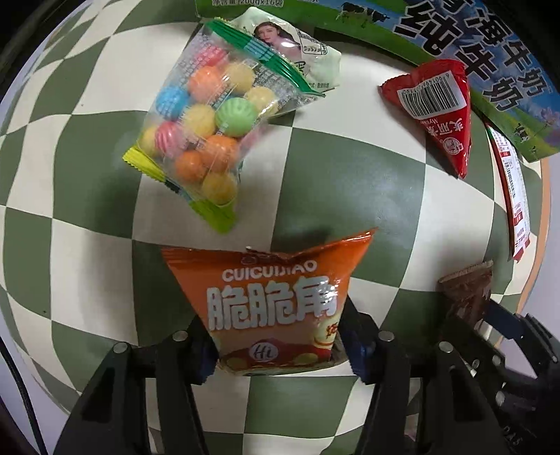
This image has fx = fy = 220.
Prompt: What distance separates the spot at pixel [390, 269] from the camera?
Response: About 11.1 cm.

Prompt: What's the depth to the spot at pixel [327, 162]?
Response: About 10.6 cm.

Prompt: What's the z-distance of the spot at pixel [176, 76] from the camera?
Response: About 7.2 cm.

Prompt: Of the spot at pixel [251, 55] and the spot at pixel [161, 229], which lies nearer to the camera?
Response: The spot at pixel [251, 55].

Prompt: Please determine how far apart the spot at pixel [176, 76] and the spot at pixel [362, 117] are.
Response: About 10.2 cm.

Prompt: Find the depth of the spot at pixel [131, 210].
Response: About 10.4 cm.

